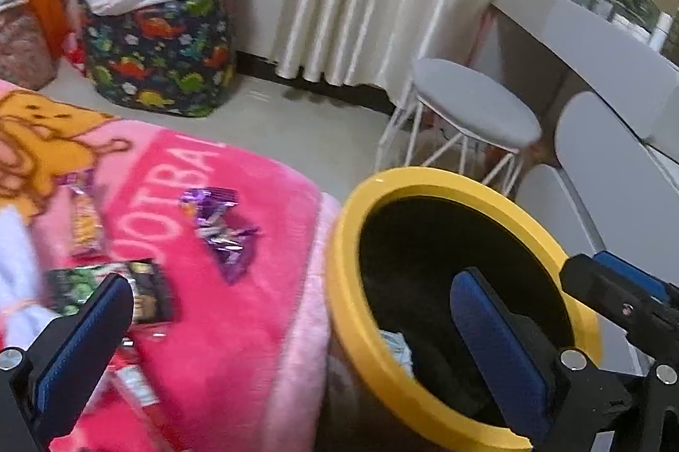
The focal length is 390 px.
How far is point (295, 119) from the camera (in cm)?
139.5
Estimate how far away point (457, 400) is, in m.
0.35
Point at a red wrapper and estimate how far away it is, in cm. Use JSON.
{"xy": [161, 422], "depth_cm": 15.3}
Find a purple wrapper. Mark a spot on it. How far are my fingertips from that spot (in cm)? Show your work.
Where the fingertips would meet: at (286, 273), depth ≈ 13.1 cm
Purple wrapper: at (221, 228), depth ≈ 28.1 cm
Ahead = object depth - fingertip depth = 28.1 - 13.1 = 15.0 cm
Right of the fingertips ≈ -4.8 cm
Down from the fingertips ≈ 0.7 cm
Total distance = √(ahead² + right² + down²) = √(15.0² + (-4.8)² + 0.7²) = 15.8 cm
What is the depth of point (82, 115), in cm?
35.9
